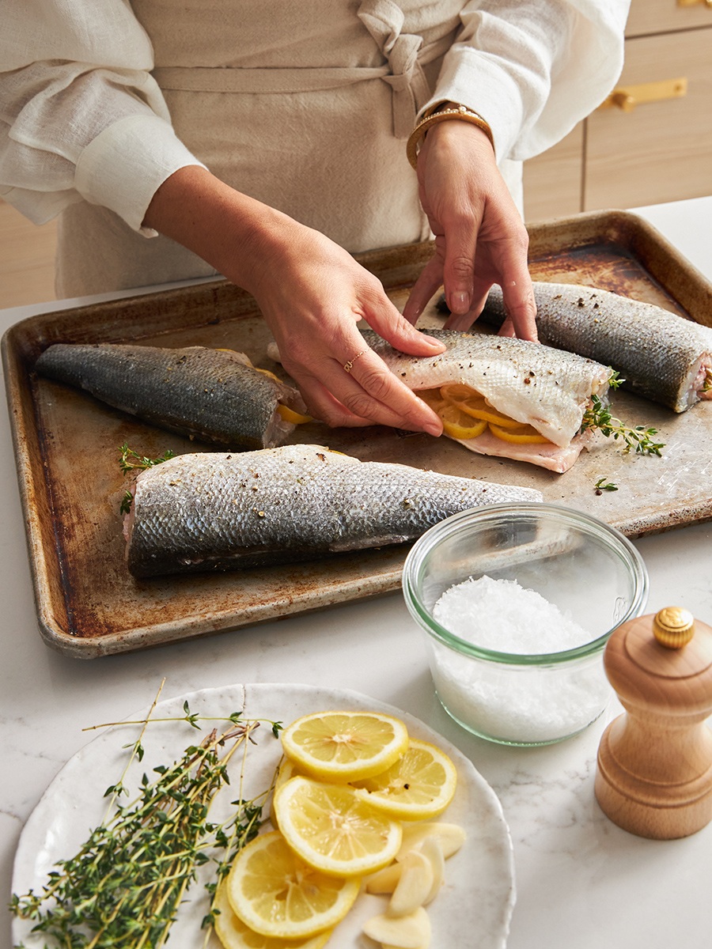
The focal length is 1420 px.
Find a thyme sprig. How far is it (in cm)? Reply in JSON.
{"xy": [620, 429], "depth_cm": 86.0}
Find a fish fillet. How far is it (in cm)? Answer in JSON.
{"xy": [286, 508], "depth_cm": 80.6}
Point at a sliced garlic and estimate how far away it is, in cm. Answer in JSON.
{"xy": [432, 829], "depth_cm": 62.7}
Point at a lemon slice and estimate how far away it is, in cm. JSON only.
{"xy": [285, 890], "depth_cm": 60.4}
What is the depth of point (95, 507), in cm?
85.6
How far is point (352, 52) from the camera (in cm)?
99.6
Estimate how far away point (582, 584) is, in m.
0.72
